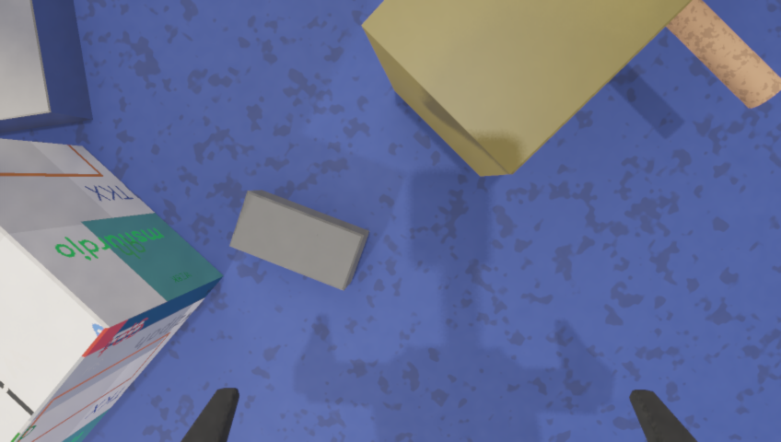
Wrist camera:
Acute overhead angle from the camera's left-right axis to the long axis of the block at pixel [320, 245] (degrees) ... 20
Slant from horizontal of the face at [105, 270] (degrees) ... 90
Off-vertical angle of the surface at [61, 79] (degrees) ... 0
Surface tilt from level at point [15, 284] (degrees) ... 0
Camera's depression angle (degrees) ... 82
